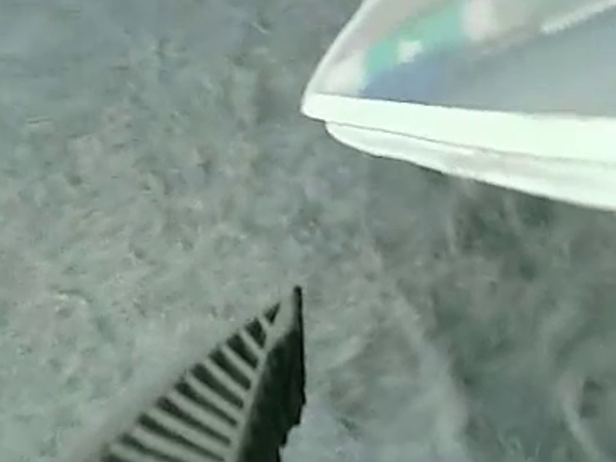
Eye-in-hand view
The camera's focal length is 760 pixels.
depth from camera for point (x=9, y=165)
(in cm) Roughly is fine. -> approx. 34 centimeters
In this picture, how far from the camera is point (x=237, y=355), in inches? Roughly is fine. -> approx. 4 inches
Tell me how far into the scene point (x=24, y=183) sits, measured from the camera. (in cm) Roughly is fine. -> approx. 33 centimeters
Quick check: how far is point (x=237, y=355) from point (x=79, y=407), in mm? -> approx. 224 millimeters
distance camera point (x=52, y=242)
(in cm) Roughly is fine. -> approx. 33 centimeters
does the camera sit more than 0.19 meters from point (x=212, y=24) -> yep
